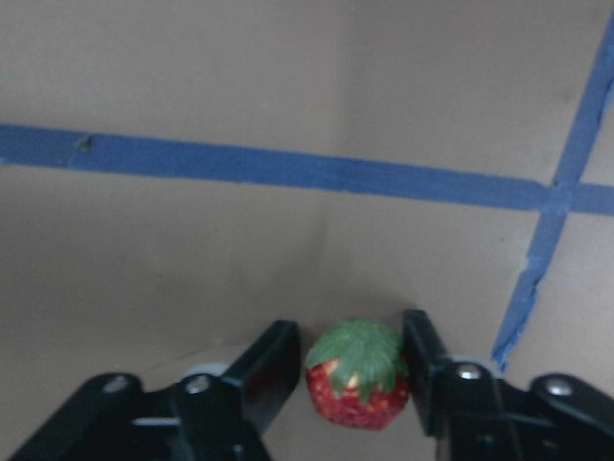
Based on this photo, what's the distance between the spot at [3, 378] and the spot at [138, 153]? (Unit: cm) Answer in JSON.
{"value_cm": 8.1}
Based on this photo, what's the distance between the spot at [398, 57] and the spot at [18, 42]? (Unit: cm) Answer in JSON.
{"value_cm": 9.1}
Based on this photo, what's the distance between the spot at [266, 78] and the spot at [350, 184]? (Unit: cm) Answer in JSON.
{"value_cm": 3.7}
nearer the camera? the spot at [3, 378] or the spot at [69, 147]
Answer in JSON.
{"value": "spot at [69, 147]"}
How far does the camera sit from the spot at [398, 57]? (Unit: cm) Answer in JSON.
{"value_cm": 12.0}
Depth estimate for the spot at [18, 42], please. (Unit: cm) Answer in JSON.
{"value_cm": 10.4}
How far does the camera sit from the spot at [138, 153]? (Unit: cm) Answer in JSON.
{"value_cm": 11.8}
